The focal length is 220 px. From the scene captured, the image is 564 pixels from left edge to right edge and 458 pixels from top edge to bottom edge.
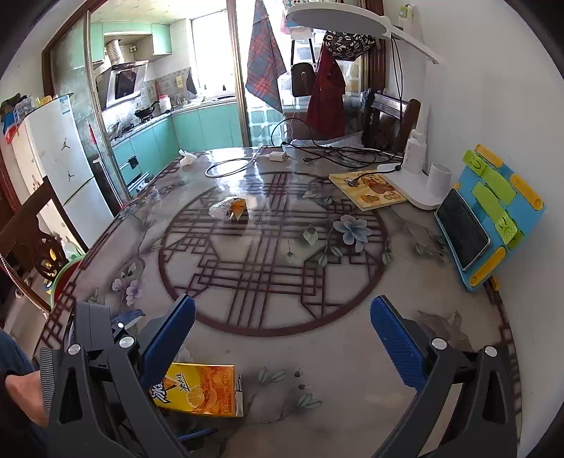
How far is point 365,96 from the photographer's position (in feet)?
2.772

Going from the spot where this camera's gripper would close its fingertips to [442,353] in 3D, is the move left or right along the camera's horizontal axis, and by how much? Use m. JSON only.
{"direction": "right", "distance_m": 0.059}

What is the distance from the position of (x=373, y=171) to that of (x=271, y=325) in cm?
47.7

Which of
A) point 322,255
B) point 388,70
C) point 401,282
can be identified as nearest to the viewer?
point 401,282

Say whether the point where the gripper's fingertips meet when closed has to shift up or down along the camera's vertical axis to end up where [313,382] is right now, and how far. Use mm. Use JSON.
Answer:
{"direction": "down", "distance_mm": 123}

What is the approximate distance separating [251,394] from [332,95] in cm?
110.0

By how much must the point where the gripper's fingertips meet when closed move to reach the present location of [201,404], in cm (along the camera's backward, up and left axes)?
(-2.3, -12.5, 8.0)

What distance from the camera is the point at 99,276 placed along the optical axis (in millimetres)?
321

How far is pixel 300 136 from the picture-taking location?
42.71 inches

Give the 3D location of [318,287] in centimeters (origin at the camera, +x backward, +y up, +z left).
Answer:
(-29.3, -7.0, -4.9)

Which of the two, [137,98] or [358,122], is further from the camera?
[137,98]

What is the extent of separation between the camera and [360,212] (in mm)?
411

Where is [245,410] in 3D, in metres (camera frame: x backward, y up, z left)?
(-0.176, -0.186, 0.040)

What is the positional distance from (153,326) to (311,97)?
3.705 feet

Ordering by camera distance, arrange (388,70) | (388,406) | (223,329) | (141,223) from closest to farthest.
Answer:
(388,406)
(223,329)
(141,223)
(388,70)

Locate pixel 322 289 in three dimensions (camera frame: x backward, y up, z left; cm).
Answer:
(-29.1, -7.1, -5.5)

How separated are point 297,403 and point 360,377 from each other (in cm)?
7.6

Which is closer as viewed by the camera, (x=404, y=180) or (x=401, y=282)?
(x=401, y=282)

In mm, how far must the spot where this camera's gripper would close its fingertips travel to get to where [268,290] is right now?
171

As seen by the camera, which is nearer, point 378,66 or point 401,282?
point 401,282

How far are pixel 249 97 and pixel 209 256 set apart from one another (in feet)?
3.458

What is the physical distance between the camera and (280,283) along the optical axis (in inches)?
11.91

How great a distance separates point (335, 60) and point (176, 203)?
957 mm

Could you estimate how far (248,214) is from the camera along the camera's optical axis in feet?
1.404

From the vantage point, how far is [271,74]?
86.1 centimetres

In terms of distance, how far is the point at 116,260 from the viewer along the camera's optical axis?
351 millimetres

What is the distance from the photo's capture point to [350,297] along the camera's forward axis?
0.909 feet
